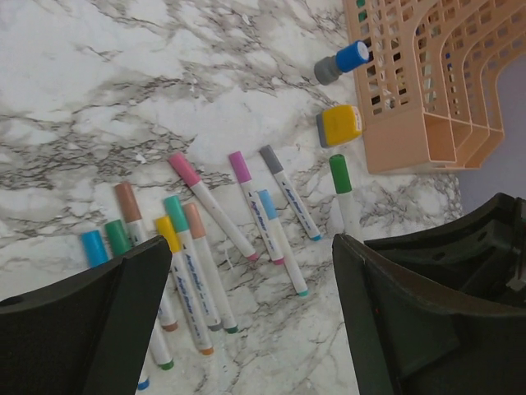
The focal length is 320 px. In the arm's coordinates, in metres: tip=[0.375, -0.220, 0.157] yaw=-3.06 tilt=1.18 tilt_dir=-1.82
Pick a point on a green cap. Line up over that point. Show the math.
Green cap: pixel (173, 203)
Where the gripper would land: (146, 251)
Error right in the picture ≈ 0.016 m
Error up in the picture ≈ 0.039 m
Picture right, in the arm's axes = (cos(yaw), sin(yaw)) = (cos(-3.06), sin(-3.06)) = (-0.997, -0.082)
Picture up, in the arm's axes = (-sin(yaw), cos(yaw)) = (0.082, -0.997)
Move = error right · picture right + error up · picture up = 0.016 · (-0.997, -0.082) + 0.039 · (0.082, -0.997) = (-0.013, -0.040) m
New position = tip + move = (0.375, -0.220) + (-0.013, -0.040) = (0.362, -0.260) m
Distance to move = √((-0.013)² + (-0.040)²) = 0.042 m
Already lined up (within 0.02 m)? 0.042 ≥ 0.02, so no
